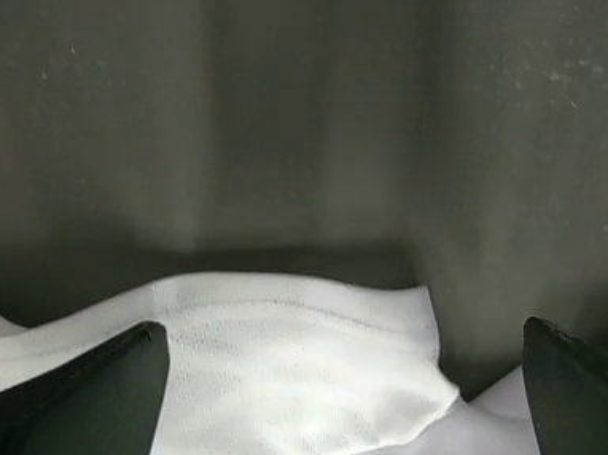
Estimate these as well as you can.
Question: depth from camera for point (x=58, y=328)
(in centimeters) Tell me briefly.
Answer: Somewhere near 15.0cm.

Question: What is the depth value of point (x=54, y=217) (centimeters)? Tell me briefly.
Answer: The camera is 15.7cm from point (x=54, y=217).

Question: How far would I have to move to get from point (x=54, y=217) to point (x=298, y=245) in a straight line (centimeters)? Tell me briefly.
Answer: Estimated: 6.1cm.

Question: Quick sanity check: point (x=384, y=172) more than 22cm out from the camera? Yes or no?
Answer: no

Question: Judging from the image, how far is point (x=91, y=11) from point (x=58, y=328) (centimeters)? Tell me briefly.
Answer: approx 7.2cm

Question: Where along the depth axis is point (x=298, y=245), counting from the camera (centimeters)? Tell me briefly.
Answer: Estimated at 16.1cm.

Question: If I drew a straight line from point (x=300, y=23) to point (x=384, y=172), how long would it be (centimeters)? Tell me briefly.
Answer: Somewhere around 4.0cm.

Question: Point (x=91, y=11) — depth (centimeters)? Tell me briefly.
Answer: Looks like 12.8cm.

